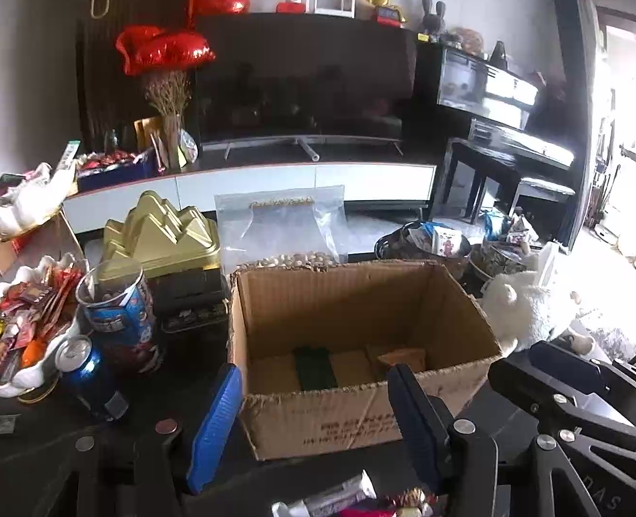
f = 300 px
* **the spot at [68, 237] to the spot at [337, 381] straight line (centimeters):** 49.7
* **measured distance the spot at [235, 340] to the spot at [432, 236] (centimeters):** 43.4
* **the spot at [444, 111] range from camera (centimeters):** 136.5
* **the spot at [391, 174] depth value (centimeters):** 145.0
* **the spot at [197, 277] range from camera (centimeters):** 39.7
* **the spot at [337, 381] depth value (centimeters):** 34.5
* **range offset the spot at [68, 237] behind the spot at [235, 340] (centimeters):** 14.2
